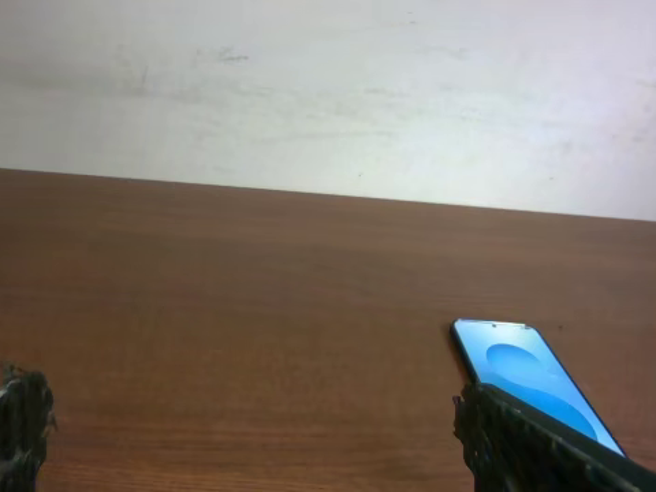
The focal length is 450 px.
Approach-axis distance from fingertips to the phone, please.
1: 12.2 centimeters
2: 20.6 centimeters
2
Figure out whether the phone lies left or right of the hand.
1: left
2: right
2
